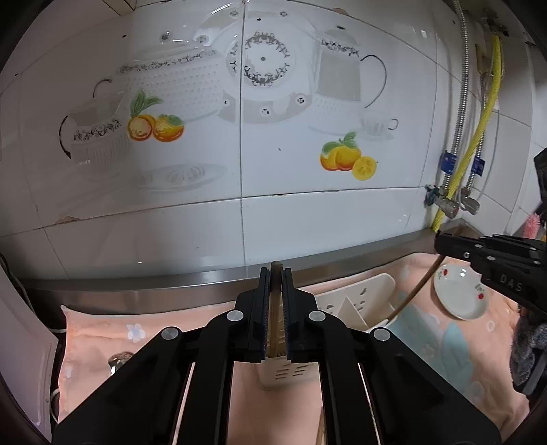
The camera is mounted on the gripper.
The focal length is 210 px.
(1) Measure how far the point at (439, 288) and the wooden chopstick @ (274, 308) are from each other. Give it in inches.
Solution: 18.6 inches.
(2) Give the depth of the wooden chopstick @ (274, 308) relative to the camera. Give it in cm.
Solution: 11.9 centimeters.
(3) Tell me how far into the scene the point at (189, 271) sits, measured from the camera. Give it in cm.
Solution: 28.5 centimeters.
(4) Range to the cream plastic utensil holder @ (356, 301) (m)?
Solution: 0.264 meters.
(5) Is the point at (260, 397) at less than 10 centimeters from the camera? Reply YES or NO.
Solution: NO.
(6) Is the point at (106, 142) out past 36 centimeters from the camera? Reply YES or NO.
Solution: NO.
